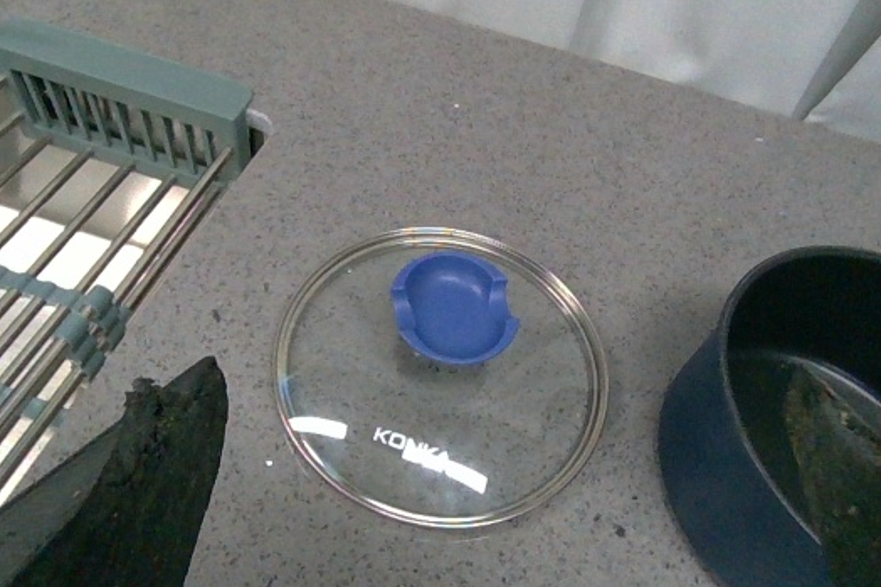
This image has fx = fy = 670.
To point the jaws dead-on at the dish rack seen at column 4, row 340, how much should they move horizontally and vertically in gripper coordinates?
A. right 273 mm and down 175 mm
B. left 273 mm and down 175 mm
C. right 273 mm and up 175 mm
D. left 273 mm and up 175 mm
B.
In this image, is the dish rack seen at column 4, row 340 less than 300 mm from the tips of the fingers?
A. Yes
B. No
B.
